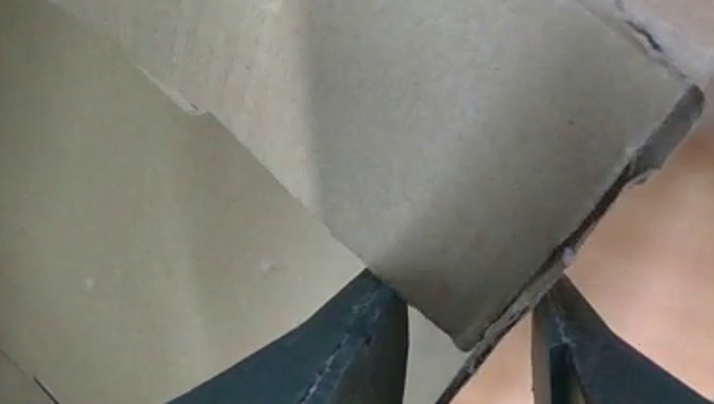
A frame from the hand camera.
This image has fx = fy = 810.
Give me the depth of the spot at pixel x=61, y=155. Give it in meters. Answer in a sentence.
The spot at pixel x=61, y=155 sits about 0.272m away.
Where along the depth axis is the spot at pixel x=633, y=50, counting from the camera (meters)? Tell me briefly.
Somewhere near 0.091m.
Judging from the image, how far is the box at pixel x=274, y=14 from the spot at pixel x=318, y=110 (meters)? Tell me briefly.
0.016m
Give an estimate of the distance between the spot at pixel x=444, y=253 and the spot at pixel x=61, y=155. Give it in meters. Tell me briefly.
Estimated: 0.186m.
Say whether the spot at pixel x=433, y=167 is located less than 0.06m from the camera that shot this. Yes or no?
no
